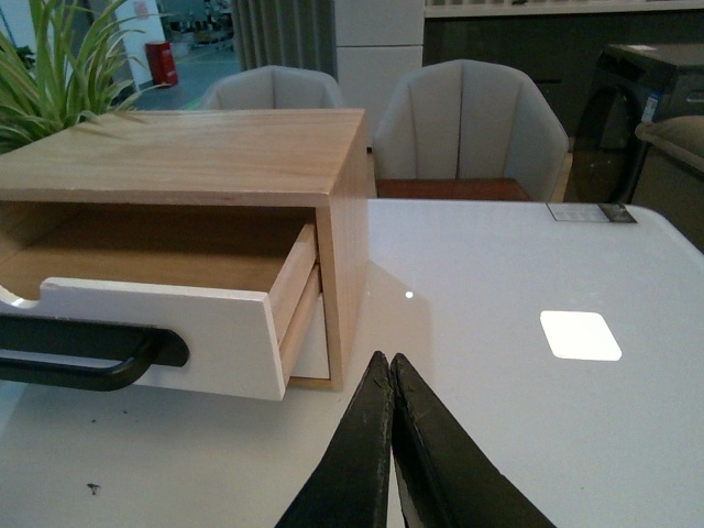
Which is farther from the spot the photo was taken from, the spot at pixel [213, 88] or the small card @ [591, 212]?
spot at pixel [213, 88]
Which is farther from the spot the photo was taken from, the spot at pixel [285, 79] or the spot at pixel [310, 156]?
spot at pixel [285, 79]
Which is farther from the spot the photo was taken from, the spot at pixel [623, 499] or the spot at pixel [15, 221]?
spot at pixel [15, 221]
Which is farther from the spot the photo was taken from, the spot at pixel [229, 102] or the spot at pixel [230, 261]?
spot at pixel [229, 102]
Taking depth into account, what's the distance between the spot at pixel [15, 221] and the small card @ [591, 212]? Answer in inches. Just the number.
33.5
What's the spatial distance between the spot at pixel [213, 88] and the spot at pixel [310, 156]? Answer in inches. Just the number.
34.0
Length of the straight line joining the spot at pixel [623, 499] and the spot at pixel [229, 102]? Answer in inches. Just the number.
44.1
I'm wondering how far the spot at pixel [230, 261] is from the spot at pixel [285, 79]. Answer in inches. Just the number.
34.9
